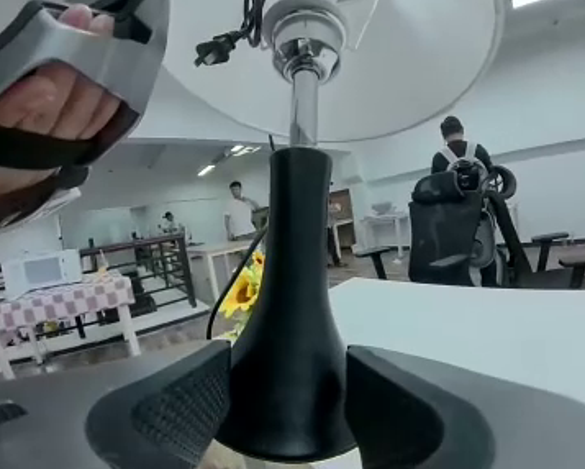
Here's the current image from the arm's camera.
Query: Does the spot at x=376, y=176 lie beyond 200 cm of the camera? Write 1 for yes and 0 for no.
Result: 1
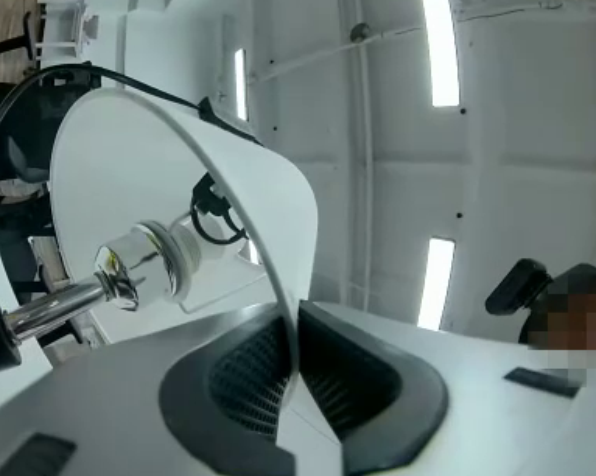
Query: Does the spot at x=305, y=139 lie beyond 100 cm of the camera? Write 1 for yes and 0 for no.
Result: 1
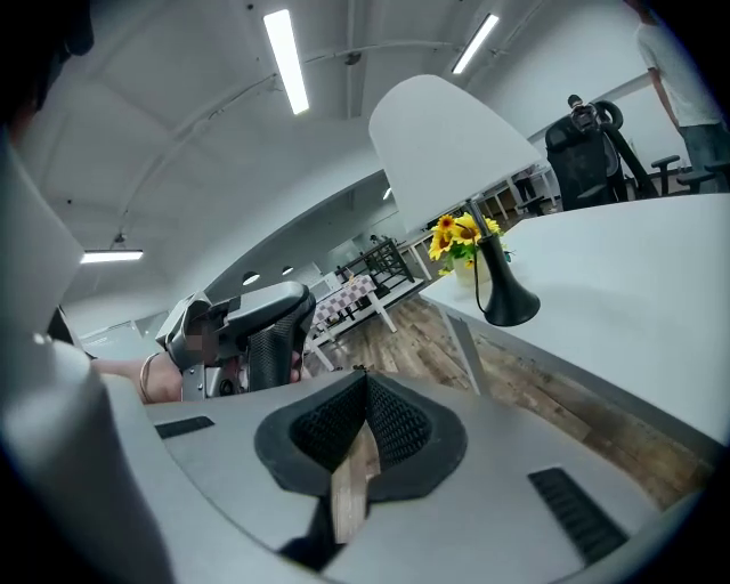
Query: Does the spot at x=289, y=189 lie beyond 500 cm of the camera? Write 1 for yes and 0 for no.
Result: 0
